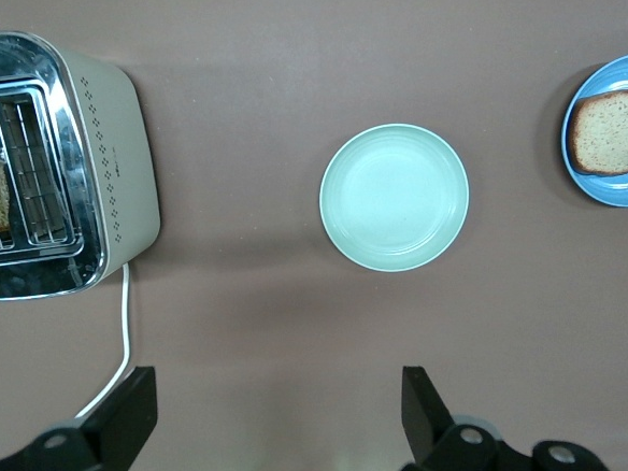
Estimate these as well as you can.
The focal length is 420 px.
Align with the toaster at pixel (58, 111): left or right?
left
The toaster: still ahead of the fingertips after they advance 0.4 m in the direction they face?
no
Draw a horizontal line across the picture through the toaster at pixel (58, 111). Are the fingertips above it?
no
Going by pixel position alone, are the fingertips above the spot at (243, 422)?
yes
